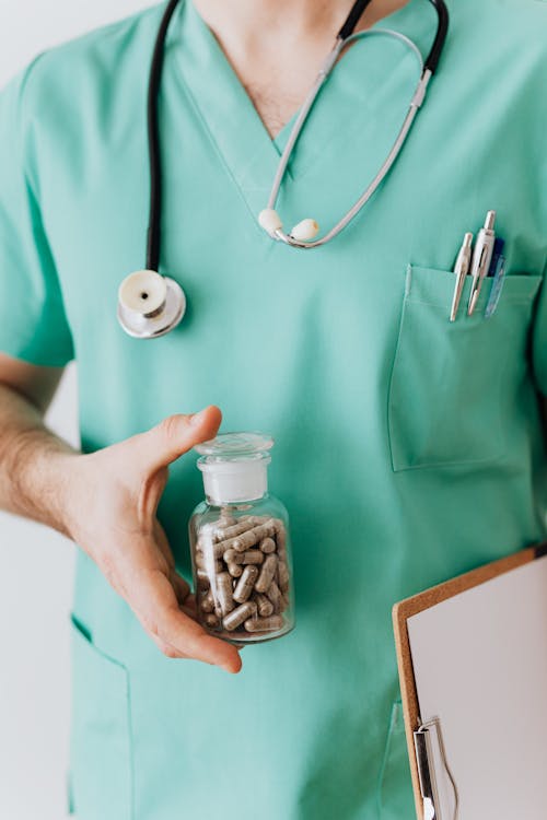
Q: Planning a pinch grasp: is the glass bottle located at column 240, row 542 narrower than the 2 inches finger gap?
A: No
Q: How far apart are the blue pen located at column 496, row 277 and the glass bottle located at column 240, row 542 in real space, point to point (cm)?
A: 30 centimetres
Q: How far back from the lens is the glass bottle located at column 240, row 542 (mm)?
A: 945 millimetres
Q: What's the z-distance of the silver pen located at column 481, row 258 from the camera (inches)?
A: 40 inches
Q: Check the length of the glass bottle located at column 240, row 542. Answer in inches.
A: 6 inches
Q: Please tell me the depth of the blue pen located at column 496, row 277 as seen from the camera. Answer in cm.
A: 103 centimetres
